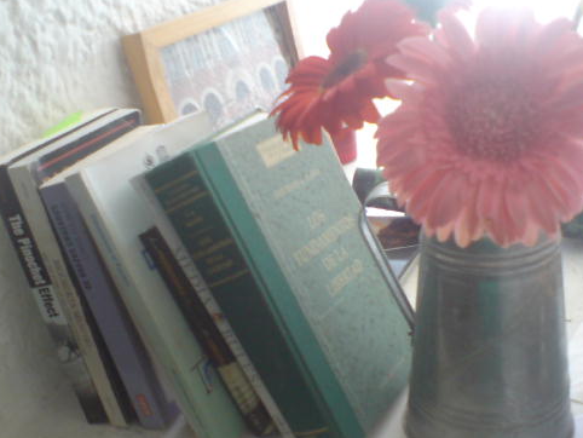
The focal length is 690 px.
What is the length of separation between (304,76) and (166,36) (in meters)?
0.37

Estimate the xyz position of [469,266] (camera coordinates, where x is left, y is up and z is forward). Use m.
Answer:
(-0.11, -0.03, 0.41)

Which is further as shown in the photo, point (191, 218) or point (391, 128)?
point (191, 218)

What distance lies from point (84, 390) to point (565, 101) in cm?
43

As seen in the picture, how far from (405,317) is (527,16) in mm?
308

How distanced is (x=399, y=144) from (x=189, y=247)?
19 centimetres

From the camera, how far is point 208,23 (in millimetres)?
795

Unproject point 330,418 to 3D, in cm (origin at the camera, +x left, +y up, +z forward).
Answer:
(-3, -14, 48)

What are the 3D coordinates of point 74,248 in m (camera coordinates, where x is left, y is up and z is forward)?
(0.16, -0.02, 0.51)

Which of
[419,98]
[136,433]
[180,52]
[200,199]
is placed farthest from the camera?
[180,52]

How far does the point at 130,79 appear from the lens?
0.72 m

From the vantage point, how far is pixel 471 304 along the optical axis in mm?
424

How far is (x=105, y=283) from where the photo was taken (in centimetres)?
52

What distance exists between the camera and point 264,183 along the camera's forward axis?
0.49 m

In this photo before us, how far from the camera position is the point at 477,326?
427 millimetres

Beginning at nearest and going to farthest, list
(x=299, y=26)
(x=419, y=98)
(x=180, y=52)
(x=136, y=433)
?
(x=419, y=98) < (x=136, y=433) < (x=180, y=52) < (x=299, y=26)

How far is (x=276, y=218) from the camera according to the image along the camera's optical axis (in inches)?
19.4

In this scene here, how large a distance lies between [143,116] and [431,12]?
398 millimetres

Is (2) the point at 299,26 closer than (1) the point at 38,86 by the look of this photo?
No

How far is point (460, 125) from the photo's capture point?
0.35 metres

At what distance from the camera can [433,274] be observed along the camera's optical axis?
438 mm

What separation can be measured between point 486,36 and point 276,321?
23 cm

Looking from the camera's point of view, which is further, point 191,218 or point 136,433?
point 136,433
